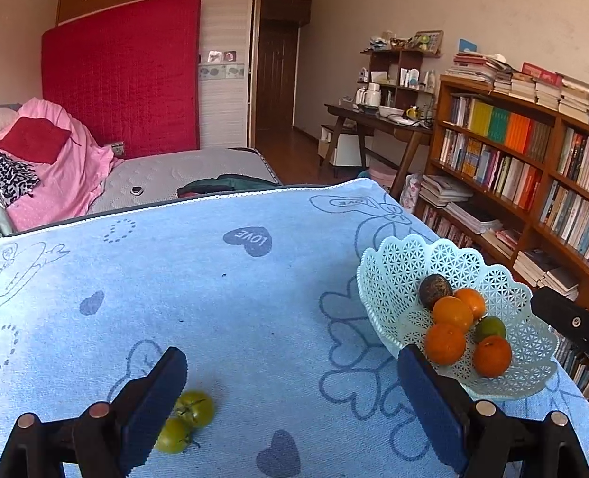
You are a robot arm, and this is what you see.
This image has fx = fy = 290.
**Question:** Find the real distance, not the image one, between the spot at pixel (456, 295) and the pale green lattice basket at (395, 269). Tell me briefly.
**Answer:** Best guess: 74 mm.

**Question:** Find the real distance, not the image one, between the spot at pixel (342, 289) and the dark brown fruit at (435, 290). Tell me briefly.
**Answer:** Best guess: 102 mm.

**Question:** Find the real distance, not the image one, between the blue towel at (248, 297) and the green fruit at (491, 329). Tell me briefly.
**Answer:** Best guess: 248 mm.

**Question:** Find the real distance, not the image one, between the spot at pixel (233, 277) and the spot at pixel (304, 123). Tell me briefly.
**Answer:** Best guess: 4807 mm.

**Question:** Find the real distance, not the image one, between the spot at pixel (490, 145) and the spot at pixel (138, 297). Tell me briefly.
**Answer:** Best guess: 1653 mm.

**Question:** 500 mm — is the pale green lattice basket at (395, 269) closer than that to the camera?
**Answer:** yes

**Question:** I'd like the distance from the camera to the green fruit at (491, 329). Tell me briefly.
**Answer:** 225 mm or so.

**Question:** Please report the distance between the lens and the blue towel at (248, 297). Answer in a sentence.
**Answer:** The blue towel at (248, 297) sits about 292 mm away.

